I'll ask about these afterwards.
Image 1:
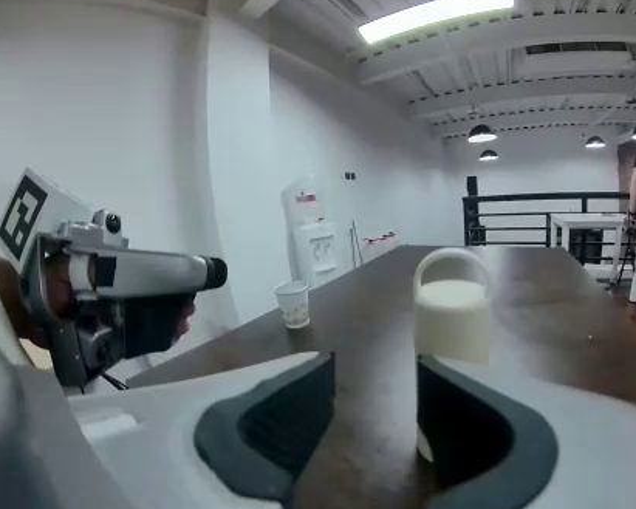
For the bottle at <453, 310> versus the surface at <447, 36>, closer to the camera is the bottle at <453, 310>.
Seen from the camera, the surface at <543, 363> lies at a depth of 22.0 cm.
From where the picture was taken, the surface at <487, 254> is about 78.0 cm away.
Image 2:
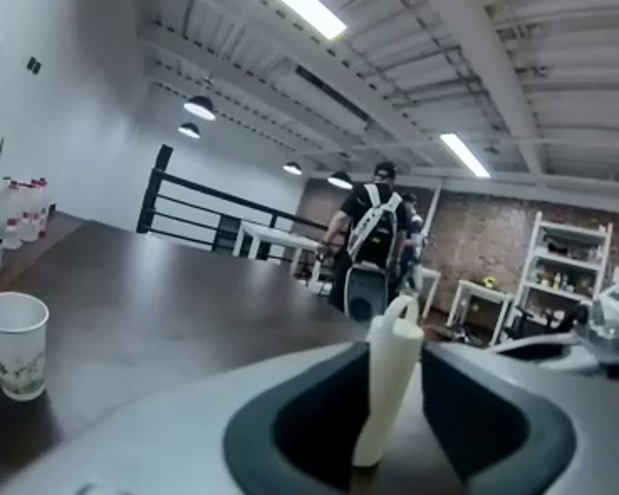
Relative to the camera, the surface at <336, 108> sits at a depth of 324.4 cm.
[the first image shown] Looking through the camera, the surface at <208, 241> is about 156.6 cm away.
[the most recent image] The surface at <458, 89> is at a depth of 209.4 cm.
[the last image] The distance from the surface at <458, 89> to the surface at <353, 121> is 167.8 cm.
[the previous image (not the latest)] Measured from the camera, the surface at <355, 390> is 28.8 cm away.
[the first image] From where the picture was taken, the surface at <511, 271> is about 57.1 cm away.
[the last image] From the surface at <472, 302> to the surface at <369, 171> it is 321.9 cm.
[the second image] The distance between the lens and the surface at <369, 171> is 493.9 cm.
